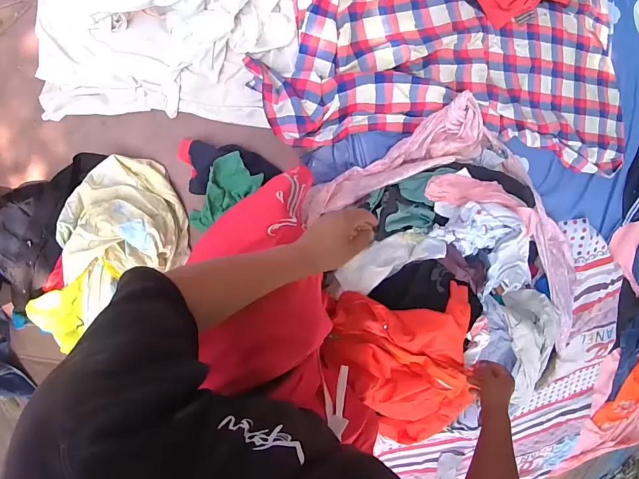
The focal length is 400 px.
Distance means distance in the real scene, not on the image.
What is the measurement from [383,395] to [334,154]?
0.71 meters

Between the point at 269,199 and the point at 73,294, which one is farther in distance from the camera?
the point at 73,294

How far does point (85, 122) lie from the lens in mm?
1059

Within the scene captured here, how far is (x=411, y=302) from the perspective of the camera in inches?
42.50

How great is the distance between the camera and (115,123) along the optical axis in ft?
3.49

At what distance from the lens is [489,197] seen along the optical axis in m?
1.06

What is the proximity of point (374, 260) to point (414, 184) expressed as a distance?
9.28 inches

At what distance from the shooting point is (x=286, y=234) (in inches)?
26.57

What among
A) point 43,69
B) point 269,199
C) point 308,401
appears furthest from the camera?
point 43,69

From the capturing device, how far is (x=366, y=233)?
0.62 m

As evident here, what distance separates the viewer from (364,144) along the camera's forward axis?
110.6cm

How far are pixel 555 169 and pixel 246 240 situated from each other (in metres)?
1.08

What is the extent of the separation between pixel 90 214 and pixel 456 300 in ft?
3.57

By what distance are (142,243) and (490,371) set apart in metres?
0.93

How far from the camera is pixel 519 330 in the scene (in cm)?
111.7

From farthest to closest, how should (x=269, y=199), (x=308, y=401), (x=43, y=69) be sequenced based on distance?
1. (x=43, y=69)
2. (x=269, y=199)
3. (x=308, y=401)

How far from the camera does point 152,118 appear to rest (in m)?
1.06

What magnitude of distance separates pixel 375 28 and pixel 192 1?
1.671 ft

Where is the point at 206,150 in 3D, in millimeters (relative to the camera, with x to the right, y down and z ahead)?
(-323, -252, 1084)

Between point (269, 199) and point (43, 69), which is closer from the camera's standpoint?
point (269, 199)

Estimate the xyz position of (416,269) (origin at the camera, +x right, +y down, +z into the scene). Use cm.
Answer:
(27.8, 9.2, 112.3)

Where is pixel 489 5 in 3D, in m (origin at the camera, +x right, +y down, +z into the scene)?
(0.533, -0.650, 0.948)
